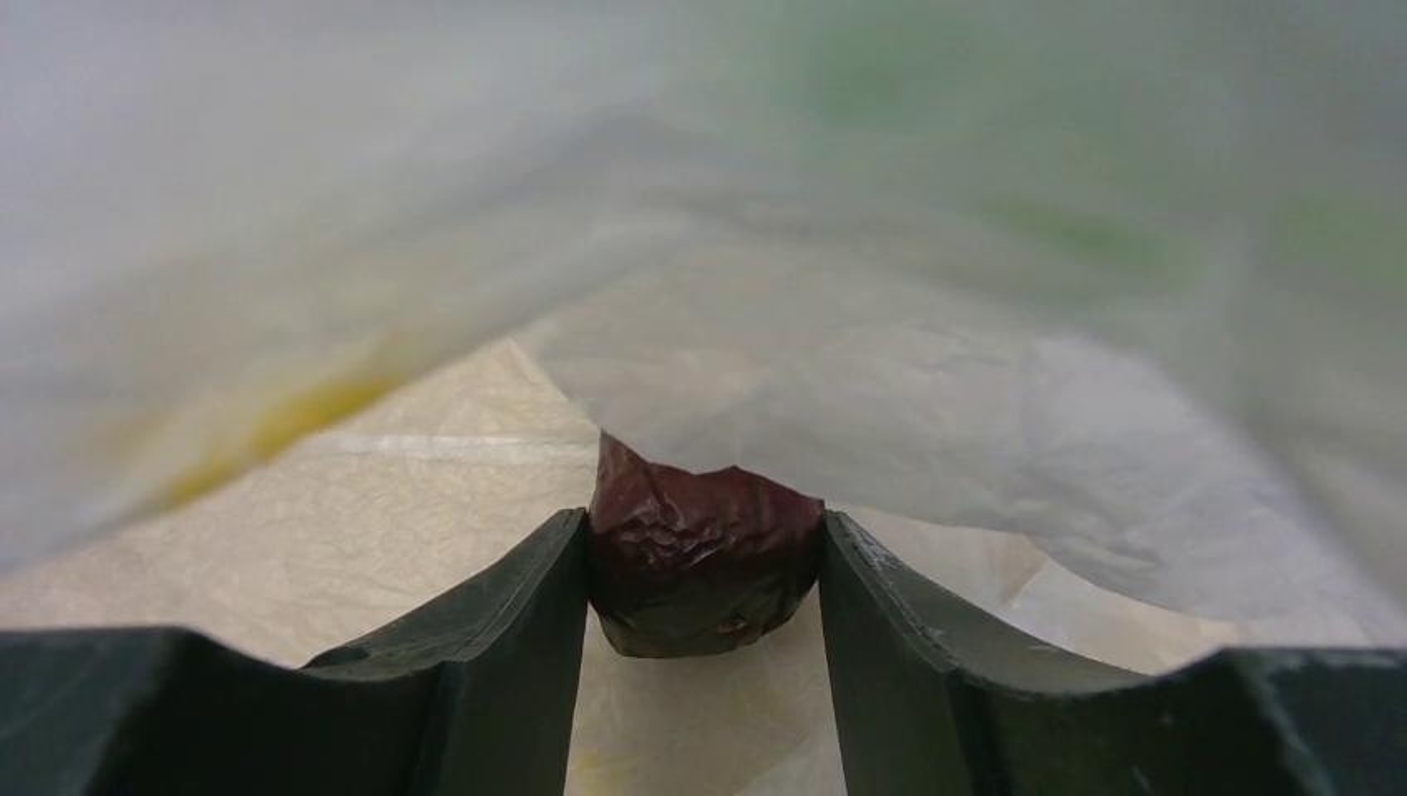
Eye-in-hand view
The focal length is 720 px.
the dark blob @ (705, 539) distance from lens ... 12 cm.
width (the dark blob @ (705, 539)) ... 4 cm.
